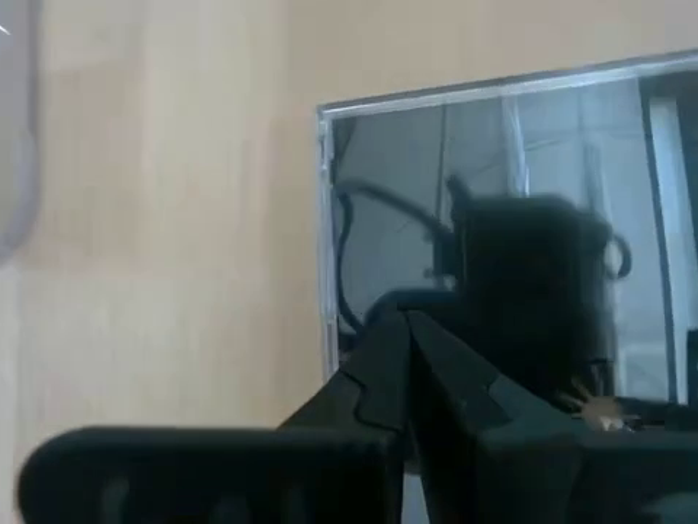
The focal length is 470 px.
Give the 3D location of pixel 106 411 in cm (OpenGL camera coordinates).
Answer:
(-7.1, -4.4, -13.9)

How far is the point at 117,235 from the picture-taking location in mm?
139

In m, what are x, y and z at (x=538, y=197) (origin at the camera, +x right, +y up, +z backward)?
(0.043, 0.015, -0.104)

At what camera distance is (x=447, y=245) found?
0.109 m

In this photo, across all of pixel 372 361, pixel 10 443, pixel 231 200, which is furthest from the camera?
pixel 10 443

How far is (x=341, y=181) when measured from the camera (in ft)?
0.388

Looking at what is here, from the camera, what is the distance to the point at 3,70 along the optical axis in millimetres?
152

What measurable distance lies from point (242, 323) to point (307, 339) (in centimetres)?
1.9

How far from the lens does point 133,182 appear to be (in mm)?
137

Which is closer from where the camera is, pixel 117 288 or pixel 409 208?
pixel 409 208

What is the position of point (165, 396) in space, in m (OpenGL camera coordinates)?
(-0.052, -0.038, -0.133)

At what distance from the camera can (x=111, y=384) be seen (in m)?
0.138

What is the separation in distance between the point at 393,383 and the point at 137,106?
11.5 cm

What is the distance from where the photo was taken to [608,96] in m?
0.101

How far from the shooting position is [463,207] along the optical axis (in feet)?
0.357

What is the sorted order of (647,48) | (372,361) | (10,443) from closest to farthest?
1. (372,361)
2. (647,48)
3. (10,443)

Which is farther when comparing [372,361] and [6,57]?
[6,57]

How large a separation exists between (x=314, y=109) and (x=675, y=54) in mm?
82

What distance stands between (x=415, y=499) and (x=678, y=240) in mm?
82

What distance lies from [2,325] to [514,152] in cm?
16.1

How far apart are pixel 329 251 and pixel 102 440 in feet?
0.283

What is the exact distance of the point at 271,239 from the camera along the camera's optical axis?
4.90 inches
